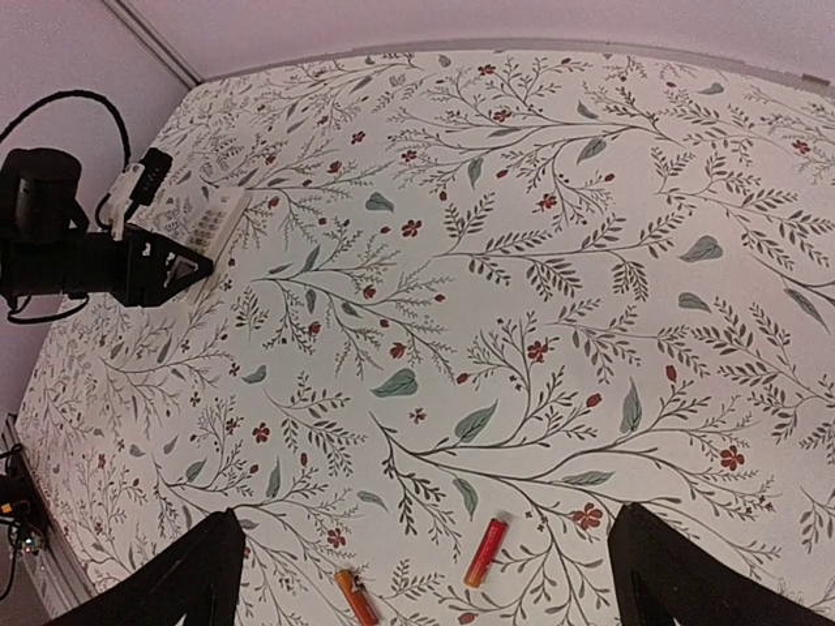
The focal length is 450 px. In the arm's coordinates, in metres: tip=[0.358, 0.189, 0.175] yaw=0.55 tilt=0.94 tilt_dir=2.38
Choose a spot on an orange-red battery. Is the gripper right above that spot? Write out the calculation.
Orange-red battery: at (491, 541)
Spot straight below the gripper: (517, 522)
Offset right in the image ≈ -0.014 m
Offset up in the image ≈ -0.010 m
Image right, in the arm's axes = (cos(yaw), sin(yaw)) = (cos(0.55), sin(0.55)) = (0.853, 0.523)
Image up, in the arm's axes = (-sin(yaw), cos(yaw)) = (-0.523, 0.853)
Move = offset right × image right + offset up × image up = -0.014 × (0.853, 0.523) + (-0.010) × (-0.523, 0.853) = (-0.007, -0.016) m
Goal = tip + move = (0.358, 0.189) + (-0.007, -0.016) = (0.351, 0.173) m
Length of the move = √((-0.007)² + (-0.016)²) = 0.017 m
Lined up (within 0.02 m)? 0.017 < 0.02, so yes
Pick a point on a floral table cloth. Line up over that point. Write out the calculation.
Floral table cloth: at (523, 290)
Spot straight below the gripper: (517, 522)
Offset right in the image ≈ 0.018 m
Offset up in the image ≈ 0.147 m
Image right, in the arm's axes = (cos(yaw), sin(yaw)) = (cos(0.55), sin(0.55)) = (0.853, 0.523)
Image up, in the arm's axes = (-sin(yaw), cos(yaw)) = (-0.523, 0.853)
Move = offset right × image right + offset up × image up = 0.018 × (0.853, 0.523) + 0.147 × (-0.523, 0.853) = (-0.062, 0.135) m
Goal = tip + move = (0.358, 0.189) + (-0.062, 0.135) = (0.296, 0.324) m
Length of the move = √((-0.062)² + 0.135²) = 0.149 m
Lined up already (within 0.02 m)? 0.149 ≥ 0.02, so no
